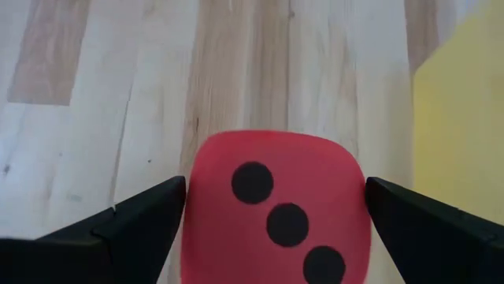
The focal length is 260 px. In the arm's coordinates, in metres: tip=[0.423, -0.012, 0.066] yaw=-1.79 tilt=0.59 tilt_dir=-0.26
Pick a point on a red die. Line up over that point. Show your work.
Red die: at (277, 223)
Where the gripper would land: (278, 186)
Error right in the picture: about -0.001 m
Error up in the picture: about -0.015 m
Picture right, in the arm's axes = (cos(yaw), sin(yaw)) = (cos(-1.79), sin(-1.79)) = (-0.217, -0.976)
Picture up, in the arm's axes = (-sin(yaw), cos(yaw)) = (0.976, -0.217)
Move = error right * picture right + error up * picture up = -0.001 * (-0.217, -0.976) + (-0.015) * (0.976, -0.217) = (-0.014, 0.004) m
Goal = tip + move = (0.423, -0.012) + (-0.014, 0.004) = (0.409, -0.008) m
Length of the move = sqrt((-0.014)^2 + 0.004^2) = 0.015 m
Lined up before moving (within 0.02 m)? 0.015 < 0.02, so yes
